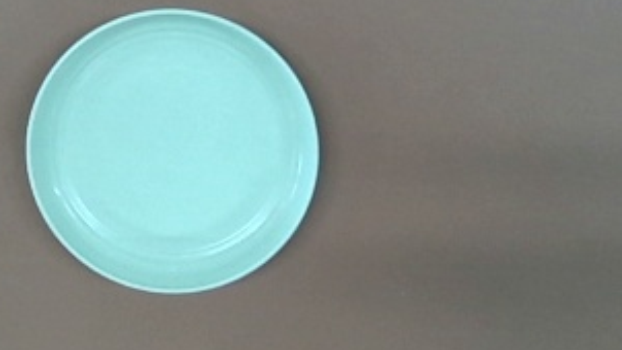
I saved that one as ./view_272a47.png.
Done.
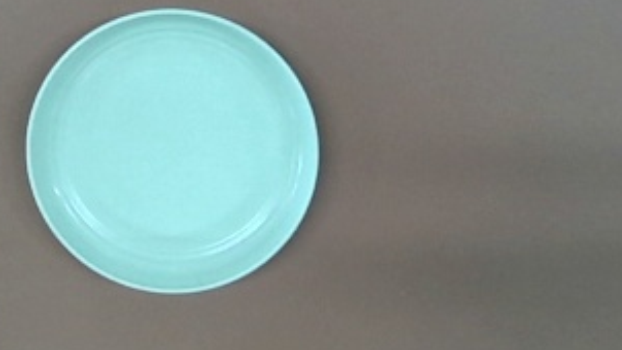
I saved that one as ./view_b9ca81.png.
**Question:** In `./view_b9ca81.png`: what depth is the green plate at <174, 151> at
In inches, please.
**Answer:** around 22.0 inches

